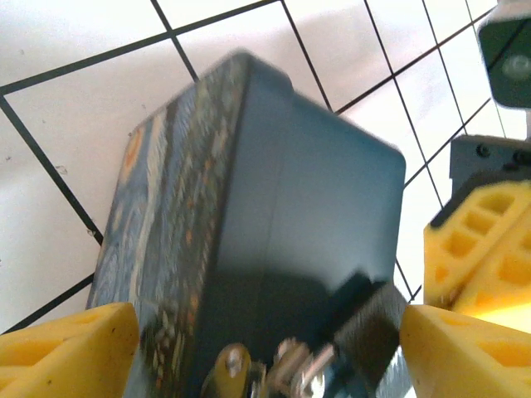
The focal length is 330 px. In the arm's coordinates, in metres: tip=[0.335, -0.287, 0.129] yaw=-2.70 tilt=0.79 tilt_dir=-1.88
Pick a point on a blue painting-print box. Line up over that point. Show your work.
Blue painting-print box: pixel (255, 201)
Where the gripper would land: (268, 320)
Gap right in the picture ≈ -0.011 m
Gap up in the picture ≈ 0.033 m
Picture right, in the arm's axes = (cos(yaw), sin(yaw)) = (cos(-2.70), sin(-2.70)) = (-0.904, -0.427)
Picture up, in the arm's axes = (-sin(yaw), cos(yaw)) = (0.427, -0.904)
Move = gap right · picture right + gap up · picture up = -0.011 · (-0.904, -0.427) + 0.033 · (0.427, -0.904) = (0.024, -0.025) m
New position = tip + move = (0.335, -0.287) + (0.024, -0.025) = (0.359, -0.312) m
Distance to move = √(0.024² + (-0.025)²) = 0.035 m
Lined up before moving (within 0.02 m)? 0.035 ≥ 0.02, so no
